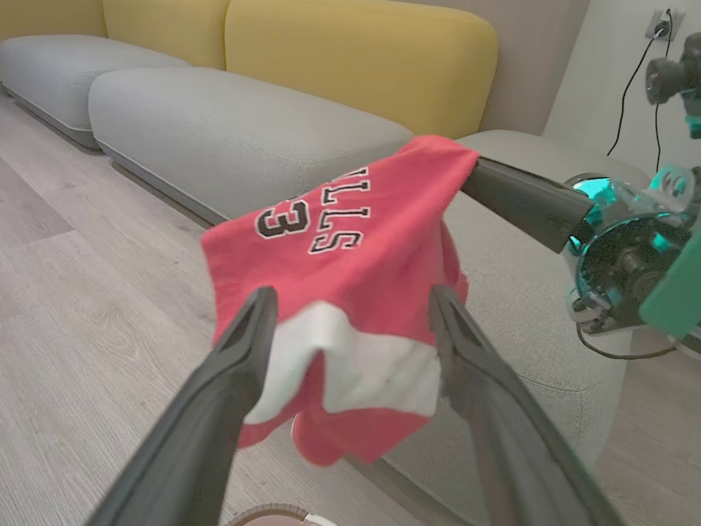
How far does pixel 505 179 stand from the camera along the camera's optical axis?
17.4 centimetres

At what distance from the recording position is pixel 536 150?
3.523 ft

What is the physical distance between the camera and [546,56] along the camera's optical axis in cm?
118.0

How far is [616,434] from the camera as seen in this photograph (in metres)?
0.75

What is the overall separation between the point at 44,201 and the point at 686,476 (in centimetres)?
183.6

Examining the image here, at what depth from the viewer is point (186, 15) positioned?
1783 mm

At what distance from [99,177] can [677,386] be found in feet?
6.31

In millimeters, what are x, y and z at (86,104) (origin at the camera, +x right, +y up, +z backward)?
(-1036, 621, -1484)

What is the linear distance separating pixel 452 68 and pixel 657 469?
1.11 metres

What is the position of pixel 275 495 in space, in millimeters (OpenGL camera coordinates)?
(-115, -355, -595)

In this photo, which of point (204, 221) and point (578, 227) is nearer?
point (578, 227)

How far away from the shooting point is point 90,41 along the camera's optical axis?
1.89 metres

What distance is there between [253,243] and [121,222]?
121.0 cm

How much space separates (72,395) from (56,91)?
1458mm

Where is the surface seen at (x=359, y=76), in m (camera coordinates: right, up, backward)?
(0.032, 0.658, -1.328)

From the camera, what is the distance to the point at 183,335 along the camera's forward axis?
0.85 metres

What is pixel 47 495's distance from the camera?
55.9 centimetres

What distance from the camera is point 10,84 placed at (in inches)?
76.69

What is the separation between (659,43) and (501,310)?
4.170 feet

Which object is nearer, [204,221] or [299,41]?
[204,221]

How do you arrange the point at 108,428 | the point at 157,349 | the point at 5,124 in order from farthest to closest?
the point at 5,124 → the point at 157,349 → the point at 108,428

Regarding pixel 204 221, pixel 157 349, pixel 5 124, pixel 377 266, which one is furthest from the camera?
pixel 5 124

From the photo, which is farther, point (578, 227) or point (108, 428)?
point (108, 428)
